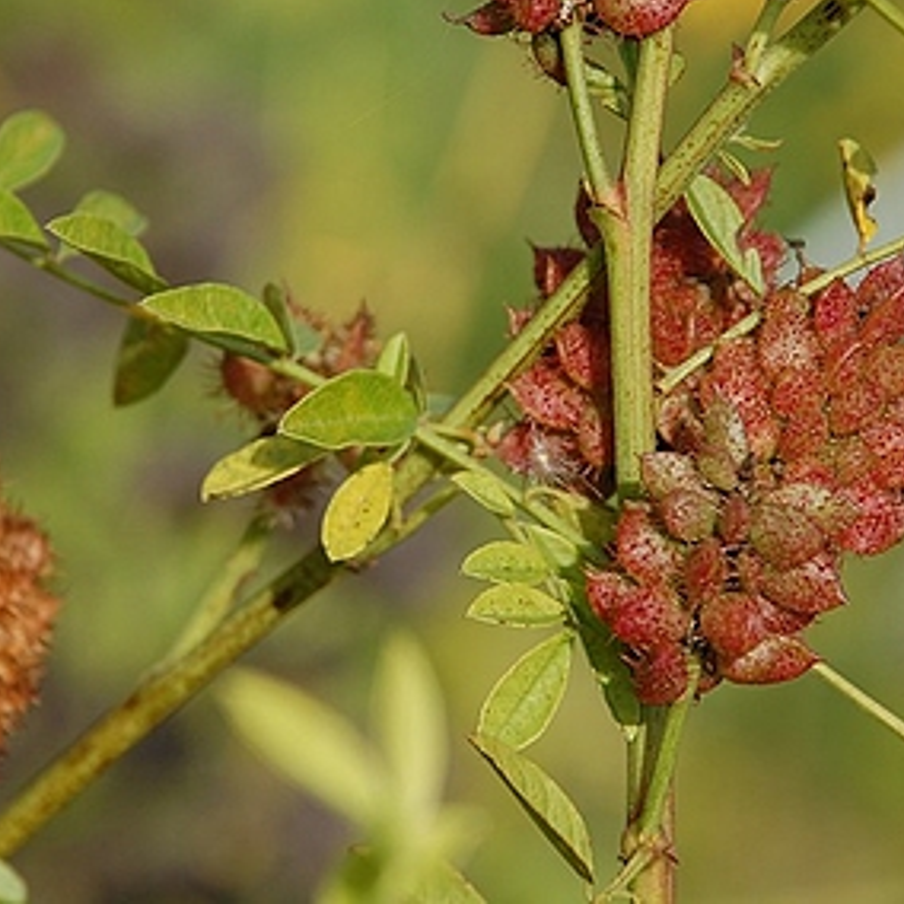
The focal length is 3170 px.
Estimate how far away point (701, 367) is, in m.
0.544
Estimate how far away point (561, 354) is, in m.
0.546
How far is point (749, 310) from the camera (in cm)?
54.9
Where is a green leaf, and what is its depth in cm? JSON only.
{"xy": [412, 727], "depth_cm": 38.8}
